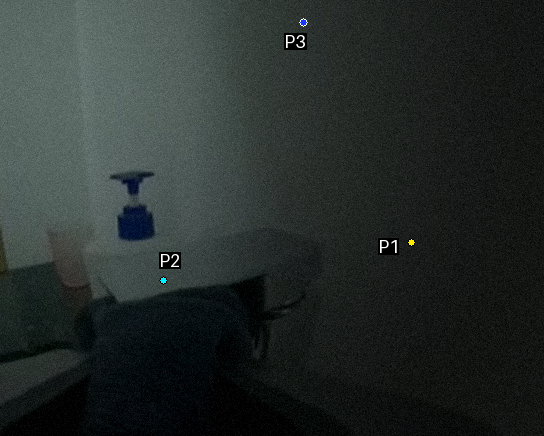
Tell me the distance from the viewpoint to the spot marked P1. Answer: 17 cm
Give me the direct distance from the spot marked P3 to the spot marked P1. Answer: 15 cm
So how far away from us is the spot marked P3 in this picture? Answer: 18 cm
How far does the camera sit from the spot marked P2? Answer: 10 cm
